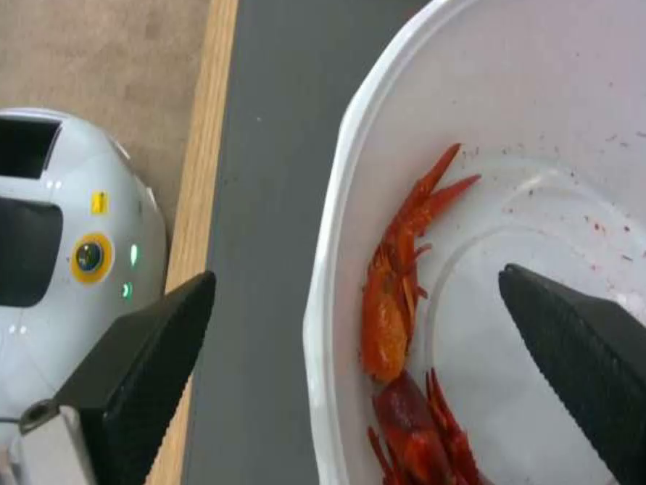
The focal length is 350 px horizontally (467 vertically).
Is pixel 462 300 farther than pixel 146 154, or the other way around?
pixel 146 154

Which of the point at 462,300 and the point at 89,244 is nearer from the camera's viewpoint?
the point at 462,300

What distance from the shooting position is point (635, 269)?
0.20m

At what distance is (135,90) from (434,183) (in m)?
1.17

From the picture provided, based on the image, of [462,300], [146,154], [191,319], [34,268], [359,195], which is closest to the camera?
[191,319]

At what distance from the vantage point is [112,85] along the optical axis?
1118mm

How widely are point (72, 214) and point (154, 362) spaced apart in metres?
0.84

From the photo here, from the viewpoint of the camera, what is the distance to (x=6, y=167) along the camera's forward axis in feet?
2.69

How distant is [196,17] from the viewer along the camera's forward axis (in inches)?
46.10

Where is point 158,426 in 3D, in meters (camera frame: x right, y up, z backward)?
(-0.041, -0.035, -0.088)

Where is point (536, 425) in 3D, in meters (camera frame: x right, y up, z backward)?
(0.116, -0.075, -0.188)

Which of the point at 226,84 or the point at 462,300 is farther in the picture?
the point at 226,84

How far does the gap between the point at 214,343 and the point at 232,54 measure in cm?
14.8

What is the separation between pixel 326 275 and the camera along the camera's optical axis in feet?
0.39

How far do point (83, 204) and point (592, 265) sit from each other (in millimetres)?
886

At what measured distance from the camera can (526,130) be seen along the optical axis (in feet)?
0.65

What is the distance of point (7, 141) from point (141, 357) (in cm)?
105.2

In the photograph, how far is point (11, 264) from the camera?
680mm

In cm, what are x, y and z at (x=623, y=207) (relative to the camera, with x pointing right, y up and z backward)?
(17.4, 1.5, -19.9)

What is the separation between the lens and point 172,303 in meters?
0.10

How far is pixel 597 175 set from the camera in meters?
0.20

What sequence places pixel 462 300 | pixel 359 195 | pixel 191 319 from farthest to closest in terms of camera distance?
pixel 462 300 > pixel 359 195 > pixel 191 319

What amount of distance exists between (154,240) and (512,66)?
0.86 m
